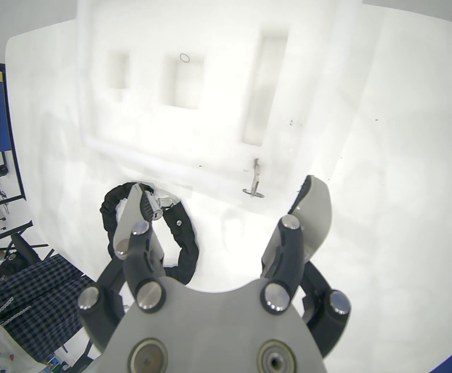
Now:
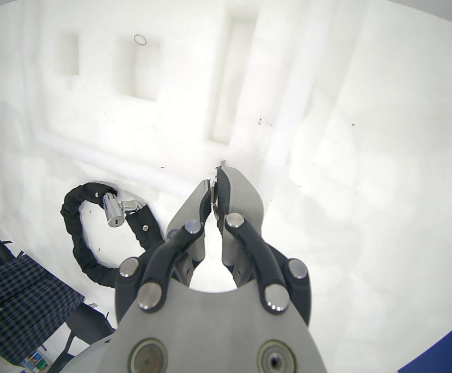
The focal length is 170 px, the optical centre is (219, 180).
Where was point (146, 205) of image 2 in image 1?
[179, 202]
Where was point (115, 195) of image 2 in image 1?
[152, 192]
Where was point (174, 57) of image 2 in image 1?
[214, 71]
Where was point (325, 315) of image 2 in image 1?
[352, 314]
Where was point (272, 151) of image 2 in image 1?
[302, 149]
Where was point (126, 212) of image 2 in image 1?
[162, 208]
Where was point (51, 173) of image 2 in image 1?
[92, 175]
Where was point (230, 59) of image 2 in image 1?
[263, 71]
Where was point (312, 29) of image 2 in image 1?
[336, 44]
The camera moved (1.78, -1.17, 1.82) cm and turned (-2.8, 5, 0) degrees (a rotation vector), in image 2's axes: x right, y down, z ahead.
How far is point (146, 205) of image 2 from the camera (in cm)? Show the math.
In image 1: (179, 202)
Lens distortion: small
With the camera's turn undone = (179, 202) rotated by (2.8, -5, 0) degrees = (163, 194)
Shift in x = 163 - 146 = 17 px
Pixels from centre = 163 - 219 = -56 px
Depth = (focal length * move right - pixels from centre * move ahead) / shift = (170 * 1.78 - (-56) * 1.82) / 17 = (302.6 - (-101.92)) / 17 = 404.52 / 17 = 23.8 cm
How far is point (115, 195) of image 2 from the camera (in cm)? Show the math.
In image 1: (152, 192)
Lens distortion: small
With the camera's turn undone = (152, 192) rotated by (2.8, -5, 0) degrees = (134, 184)
Shift in x = 134 - 115 = 19 px
Pixels from centre = 134 - 219 = -85 px
Depth = (focal length * move right - pixels from centre * move ahead) / shift = (170 * 1.78 - (-85) * 1.82) / 19 = (302.6 - (-154.7)) / 19 = 457.3 / 19 = 24.1 cm
